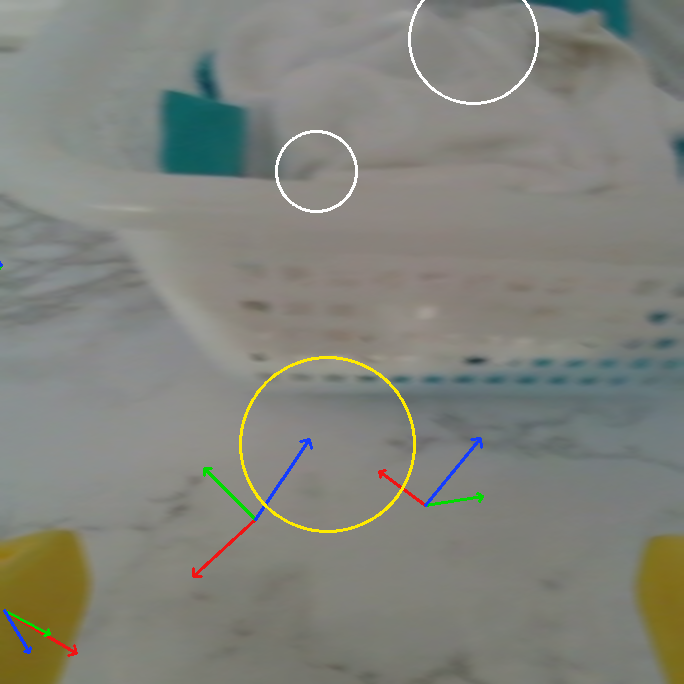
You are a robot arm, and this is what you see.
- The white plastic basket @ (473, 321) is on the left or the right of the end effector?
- Relative to my fingers, the white plastic basket @ (473, 321) is on my right.
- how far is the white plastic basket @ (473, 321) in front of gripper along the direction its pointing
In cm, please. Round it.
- In the gripper's forward direction, the gap from the tips to the white plastic basket @ (473, 321) measures 7 cm.
